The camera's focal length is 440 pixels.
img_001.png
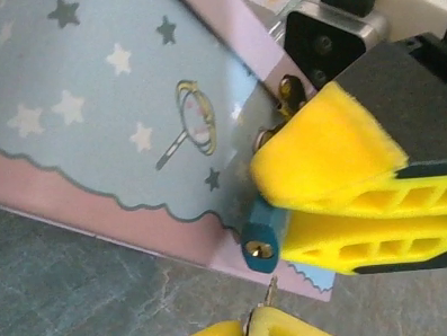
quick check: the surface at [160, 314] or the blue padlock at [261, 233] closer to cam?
the blue padlock at [261, 233]

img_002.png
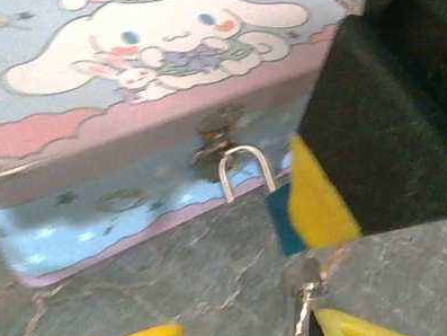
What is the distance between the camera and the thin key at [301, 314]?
185 mm

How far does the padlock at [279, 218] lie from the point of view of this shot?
162 mm

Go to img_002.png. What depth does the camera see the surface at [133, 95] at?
151 mm

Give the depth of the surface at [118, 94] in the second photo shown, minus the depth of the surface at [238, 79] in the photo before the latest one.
22 mm

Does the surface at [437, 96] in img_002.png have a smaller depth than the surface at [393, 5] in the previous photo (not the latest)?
yes

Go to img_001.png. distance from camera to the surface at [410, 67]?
133 mm

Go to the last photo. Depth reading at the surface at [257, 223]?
213 mm

